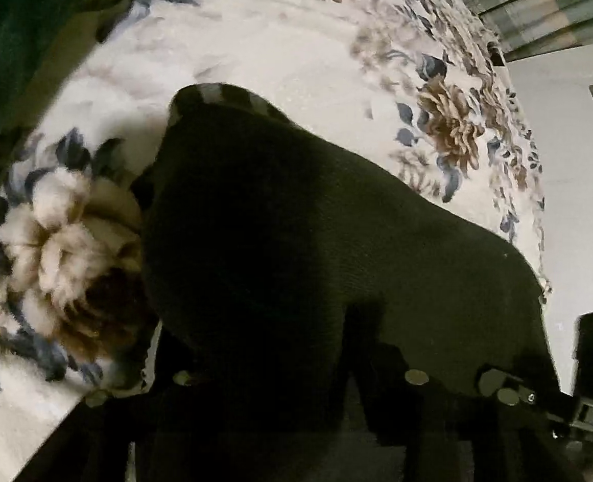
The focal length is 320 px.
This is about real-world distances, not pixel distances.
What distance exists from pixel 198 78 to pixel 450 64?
16.40 inches

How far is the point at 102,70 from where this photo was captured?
0.476ft

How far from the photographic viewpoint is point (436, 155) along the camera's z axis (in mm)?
323

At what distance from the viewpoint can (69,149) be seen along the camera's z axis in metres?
0.14

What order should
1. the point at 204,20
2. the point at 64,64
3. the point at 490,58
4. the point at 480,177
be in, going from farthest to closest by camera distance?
the point at 490,58, the point at 480,177, the point at 204,20, the point at 64,64

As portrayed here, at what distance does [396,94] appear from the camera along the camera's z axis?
293 millimetres

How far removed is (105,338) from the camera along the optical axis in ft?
0.46

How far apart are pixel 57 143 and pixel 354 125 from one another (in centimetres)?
22.4

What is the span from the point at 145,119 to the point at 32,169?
0.07 m

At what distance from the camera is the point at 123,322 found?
0.15 m

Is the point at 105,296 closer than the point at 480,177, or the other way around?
the point at 105,296

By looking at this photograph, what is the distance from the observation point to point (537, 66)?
77.9 centimetres

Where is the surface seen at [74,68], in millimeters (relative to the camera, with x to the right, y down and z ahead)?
(-136, -105, 134)

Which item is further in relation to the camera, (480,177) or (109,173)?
(480,177)

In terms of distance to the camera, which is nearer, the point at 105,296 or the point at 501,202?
the point at 105,296

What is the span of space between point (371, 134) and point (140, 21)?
213 mm

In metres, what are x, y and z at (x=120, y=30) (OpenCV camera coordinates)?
(-0.118, -0.140, 0.149)

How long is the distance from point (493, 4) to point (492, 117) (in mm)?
734

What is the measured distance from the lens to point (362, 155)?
0.25 m

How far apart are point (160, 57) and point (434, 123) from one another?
306mm

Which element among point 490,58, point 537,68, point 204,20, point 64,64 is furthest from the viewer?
point 537,68

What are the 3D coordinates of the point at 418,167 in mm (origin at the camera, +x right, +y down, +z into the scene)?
(126, -75, 298)

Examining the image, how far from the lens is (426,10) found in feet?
1.31
